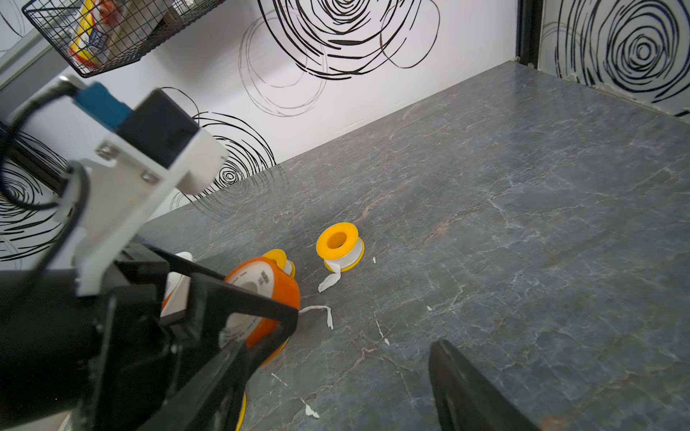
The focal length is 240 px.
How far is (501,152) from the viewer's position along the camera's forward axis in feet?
1.063

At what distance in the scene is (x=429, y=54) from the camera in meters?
0.520

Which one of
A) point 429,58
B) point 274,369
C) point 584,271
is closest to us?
point 584,271

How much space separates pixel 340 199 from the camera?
0.408 m

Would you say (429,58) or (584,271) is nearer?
(584,271)

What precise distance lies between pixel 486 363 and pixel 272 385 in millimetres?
190

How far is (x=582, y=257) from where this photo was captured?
20.1cm

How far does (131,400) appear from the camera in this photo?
0.090 m

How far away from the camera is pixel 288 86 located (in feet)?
1.847

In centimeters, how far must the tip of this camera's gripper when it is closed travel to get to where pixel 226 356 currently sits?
4.1

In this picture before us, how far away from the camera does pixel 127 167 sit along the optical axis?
11.5 cm

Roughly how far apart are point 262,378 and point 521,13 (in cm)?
71.0

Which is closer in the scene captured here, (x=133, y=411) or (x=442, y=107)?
(x=133, y=411)

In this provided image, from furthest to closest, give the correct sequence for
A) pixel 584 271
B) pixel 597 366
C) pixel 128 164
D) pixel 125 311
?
pixel 584 271, pixel 597 366, pixel 128 164, pixel 125 311

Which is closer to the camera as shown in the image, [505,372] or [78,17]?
[505,372]

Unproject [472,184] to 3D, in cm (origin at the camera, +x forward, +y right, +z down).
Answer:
(30.7, 17.2, -3.6)

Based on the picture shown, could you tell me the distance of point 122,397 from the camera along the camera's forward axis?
88 mm

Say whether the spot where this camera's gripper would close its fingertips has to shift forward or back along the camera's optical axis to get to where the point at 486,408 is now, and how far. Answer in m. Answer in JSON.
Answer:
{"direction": "back", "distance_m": 0.034}

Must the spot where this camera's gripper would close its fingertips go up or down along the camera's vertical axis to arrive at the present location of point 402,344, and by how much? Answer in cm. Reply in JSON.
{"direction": "down", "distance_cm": 5.6}

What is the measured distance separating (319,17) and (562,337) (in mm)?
592

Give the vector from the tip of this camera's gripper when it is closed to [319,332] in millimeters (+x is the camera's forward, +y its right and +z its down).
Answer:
(158, -20, 65)

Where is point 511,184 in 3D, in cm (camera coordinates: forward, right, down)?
(28.2, 20.3, -3.4)

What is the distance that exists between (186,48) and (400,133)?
496mm

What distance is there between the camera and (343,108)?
584 millimetres

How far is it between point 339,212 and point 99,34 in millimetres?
428

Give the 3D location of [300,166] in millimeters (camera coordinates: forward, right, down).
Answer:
(567, -88, -105)

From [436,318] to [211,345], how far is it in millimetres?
183
